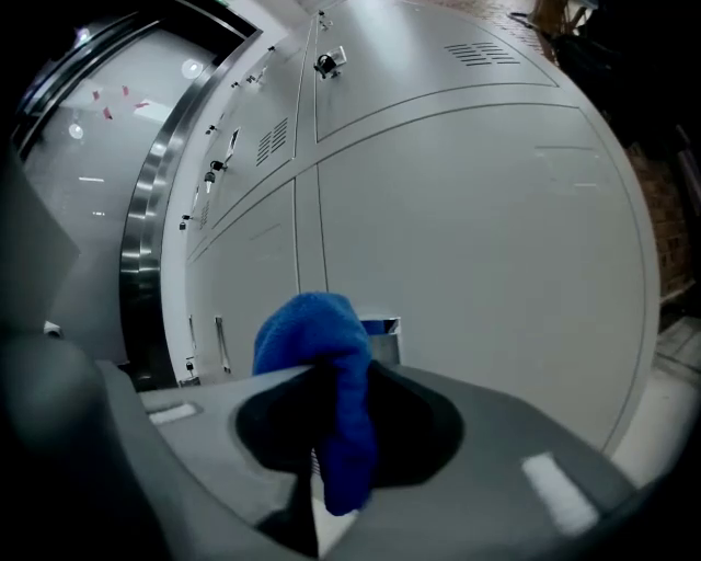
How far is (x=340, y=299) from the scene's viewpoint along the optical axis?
9.9 cm

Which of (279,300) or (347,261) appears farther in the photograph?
(279,300)

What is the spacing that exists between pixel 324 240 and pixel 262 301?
0.355ft

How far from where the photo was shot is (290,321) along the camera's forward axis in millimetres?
86

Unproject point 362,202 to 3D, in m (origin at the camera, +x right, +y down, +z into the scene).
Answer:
(0.008, -0.058, 0.120)

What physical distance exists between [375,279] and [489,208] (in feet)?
0.288

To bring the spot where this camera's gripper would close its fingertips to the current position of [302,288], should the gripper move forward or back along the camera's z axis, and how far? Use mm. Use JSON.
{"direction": "forward", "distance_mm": 40}

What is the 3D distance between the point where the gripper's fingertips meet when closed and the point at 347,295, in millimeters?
44

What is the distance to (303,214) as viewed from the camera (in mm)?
148

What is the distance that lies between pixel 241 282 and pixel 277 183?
137mm

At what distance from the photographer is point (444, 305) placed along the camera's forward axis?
9.3 centimetres

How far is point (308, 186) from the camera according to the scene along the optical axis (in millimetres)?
147

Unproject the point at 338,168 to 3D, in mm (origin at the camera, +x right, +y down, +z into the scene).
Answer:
(-11, -97, 131)

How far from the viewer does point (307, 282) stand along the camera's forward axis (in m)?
0.144

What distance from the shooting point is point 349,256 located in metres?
0.124

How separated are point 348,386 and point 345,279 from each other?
7.4 centimetres

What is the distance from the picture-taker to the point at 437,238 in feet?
0.313

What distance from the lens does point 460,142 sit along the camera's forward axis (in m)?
0.085

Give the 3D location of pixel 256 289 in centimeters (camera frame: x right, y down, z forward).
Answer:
(-11.4, 1.4, 18.2)

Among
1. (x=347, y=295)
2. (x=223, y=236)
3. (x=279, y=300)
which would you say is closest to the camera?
(x=347, y=295)

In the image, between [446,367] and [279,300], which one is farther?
[279,300]

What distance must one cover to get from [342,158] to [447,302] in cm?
14.4

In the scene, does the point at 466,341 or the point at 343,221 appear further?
the point at 343,221

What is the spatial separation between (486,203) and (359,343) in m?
0.117

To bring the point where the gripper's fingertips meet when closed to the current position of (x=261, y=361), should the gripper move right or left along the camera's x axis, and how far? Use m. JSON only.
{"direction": "left", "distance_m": 0.045}

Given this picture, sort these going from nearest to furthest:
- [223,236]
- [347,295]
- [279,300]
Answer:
[347,295] → [279,300] → [223,236]

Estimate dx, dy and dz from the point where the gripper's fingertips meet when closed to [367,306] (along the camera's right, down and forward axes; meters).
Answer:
(0.018, -0.033, 0.010)
